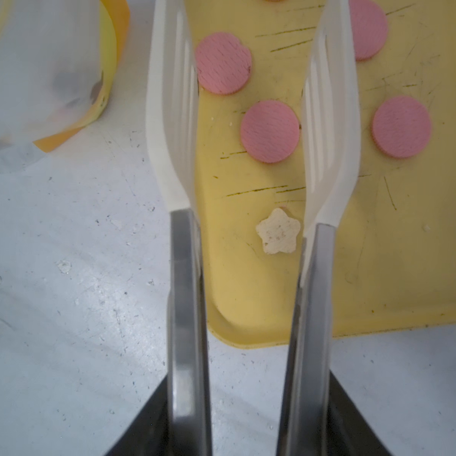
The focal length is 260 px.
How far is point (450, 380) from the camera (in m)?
0.183
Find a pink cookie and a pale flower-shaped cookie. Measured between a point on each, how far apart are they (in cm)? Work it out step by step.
Pink cookie: at (270, 125), depth ≈ 18.3 cm
Pale flower-shaped cookie: at (277, 230), depth ≈ 17.9 cm
Offset in the image plane ≈ 7.0 cm
Depth offset = 18.3 - 17.9 = 0.4 cm
Straight-line distance = √(offset in the image plane² + depth offset²) = √(7.0² + 0.4²) = 7.0 cm
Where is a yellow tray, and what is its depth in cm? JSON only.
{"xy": [425, 254], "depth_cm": 18.4}
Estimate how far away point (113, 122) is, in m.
0.188
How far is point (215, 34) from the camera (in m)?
0.185
